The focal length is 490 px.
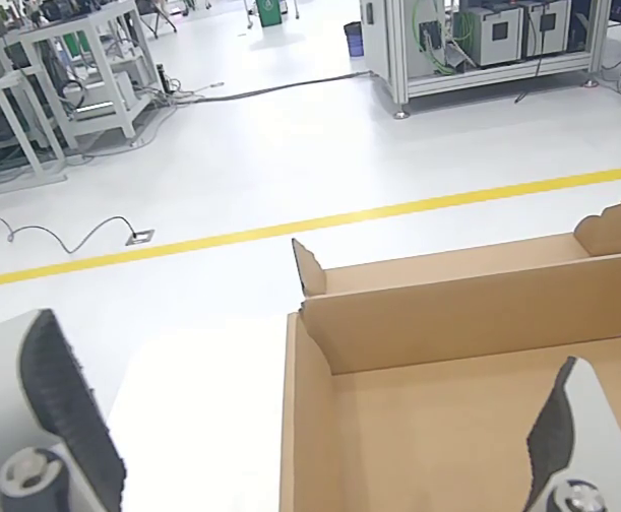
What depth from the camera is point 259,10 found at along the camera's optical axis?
6.052m

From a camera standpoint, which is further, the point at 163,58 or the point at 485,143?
the point at 163,58

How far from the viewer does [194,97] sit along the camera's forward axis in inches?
170.76

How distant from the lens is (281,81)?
425.1cm

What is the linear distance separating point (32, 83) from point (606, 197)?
3.651m

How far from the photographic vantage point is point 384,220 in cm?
212.3

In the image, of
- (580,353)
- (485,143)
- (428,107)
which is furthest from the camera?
(428,107)

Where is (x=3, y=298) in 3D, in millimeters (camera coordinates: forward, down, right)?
(2145, 182, -1384)

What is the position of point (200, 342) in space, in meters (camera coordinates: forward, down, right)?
(0.453, 0.082, -0.104)

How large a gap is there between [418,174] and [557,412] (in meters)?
2.420

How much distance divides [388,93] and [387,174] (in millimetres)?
1238

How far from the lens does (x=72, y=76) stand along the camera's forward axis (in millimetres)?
3682

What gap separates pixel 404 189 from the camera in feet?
7.691

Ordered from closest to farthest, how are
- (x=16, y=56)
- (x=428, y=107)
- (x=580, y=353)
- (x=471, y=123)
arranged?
(x=580, y=353), (x=471, y=123), (x=428, y=107), (x=16, y=56)

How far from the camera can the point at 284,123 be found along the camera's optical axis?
11.054ft

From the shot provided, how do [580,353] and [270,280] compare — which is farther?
[270,280]

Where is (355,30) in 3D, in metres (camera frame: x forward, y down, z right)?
(4.581, -1.955, 0.391)

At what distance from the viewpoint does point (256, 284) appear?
188.6 centimetres

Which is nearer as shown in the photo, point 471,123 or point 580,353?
point 580,353

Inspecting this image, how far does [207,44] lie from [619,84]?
4.163m

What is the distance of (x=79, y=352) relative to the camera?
1.723 meters

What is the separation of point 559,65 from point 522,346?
3.218 metres

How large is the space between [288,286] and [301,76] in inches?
114.59
